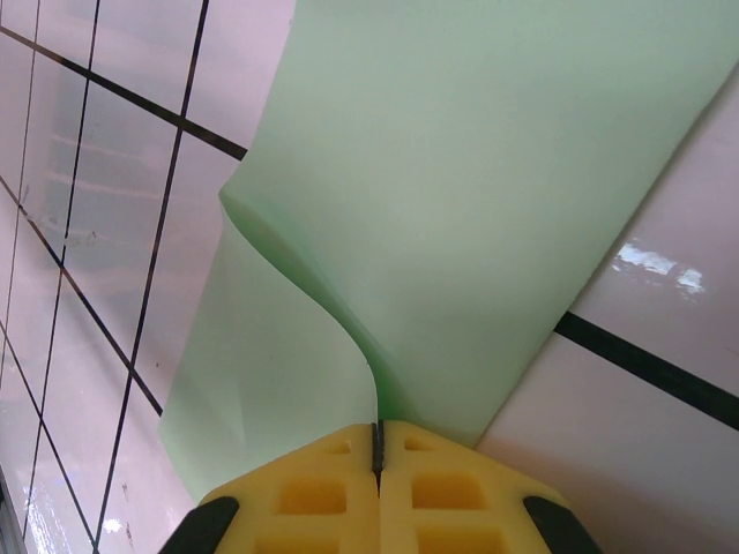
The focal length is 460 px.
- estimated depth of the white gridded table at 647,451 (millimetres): 66
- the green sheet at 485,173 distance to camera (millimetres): 82
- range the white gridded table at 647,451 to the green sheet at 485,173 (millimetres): 51
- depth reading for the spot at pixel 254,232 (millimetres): 127
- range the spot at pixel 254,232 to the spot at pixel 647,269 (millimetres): 95
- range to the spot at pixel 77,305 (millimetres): 227
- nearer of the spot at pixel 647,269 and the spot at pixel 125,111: spot at pixel 647,269
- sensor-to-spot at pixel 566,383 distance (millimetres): 74
